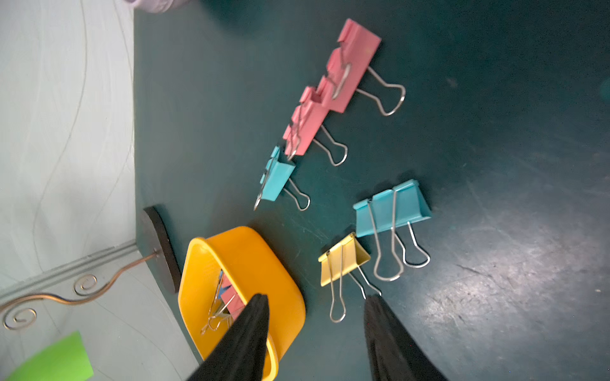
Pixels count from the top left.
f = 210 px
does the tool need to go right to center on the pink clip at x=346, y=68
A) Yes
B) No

A

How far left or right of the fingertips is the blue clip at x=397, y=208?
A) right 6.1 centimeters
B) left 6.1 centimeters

A

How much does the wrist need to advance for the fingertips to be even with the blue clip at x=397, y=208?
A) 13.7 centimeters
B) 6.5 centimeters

B

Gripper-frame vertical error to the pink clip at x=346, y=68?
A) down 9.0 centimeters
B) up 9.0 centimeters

B

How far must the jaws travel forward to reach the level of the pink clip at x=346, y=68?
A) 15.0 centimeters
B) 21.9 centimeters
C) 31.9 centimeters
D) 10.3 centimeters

D

